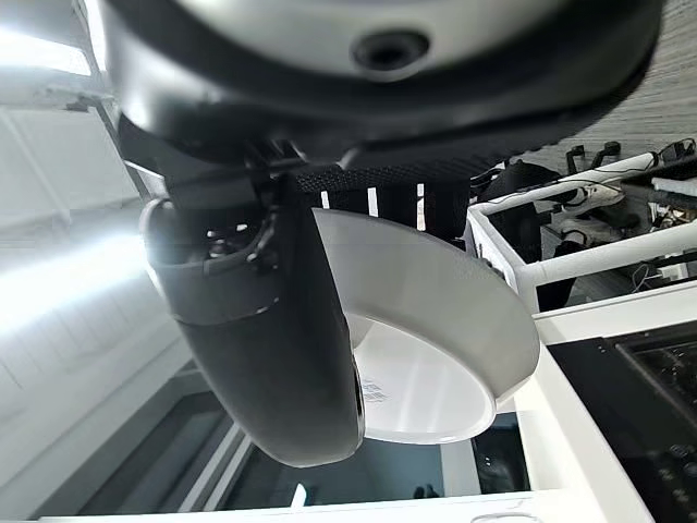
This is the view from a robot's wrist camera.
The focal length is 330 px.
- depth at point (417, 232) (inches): 4.4
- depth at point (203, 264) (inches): 2.3
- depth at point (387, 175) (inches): 3.1
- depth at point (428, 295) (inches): 4.4
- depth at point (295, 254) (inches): 2.5
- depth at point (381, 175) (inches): 3.1
